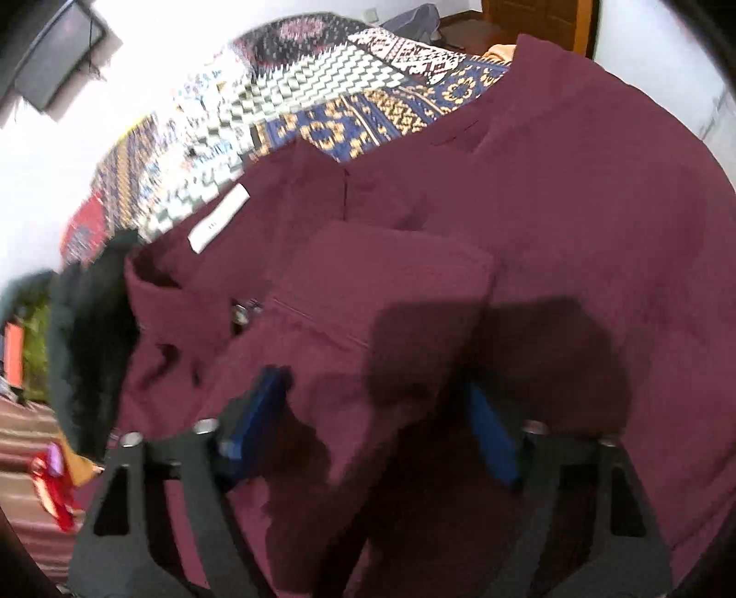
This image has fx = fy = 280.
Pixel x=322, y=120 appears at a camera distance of two hundred thirty-two millimetres.
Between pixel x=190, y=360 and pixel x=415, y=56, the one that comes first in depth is pixel x=190, y=360.
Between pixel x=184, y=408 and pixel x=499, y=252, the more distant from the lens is pixel x=184, y=408.
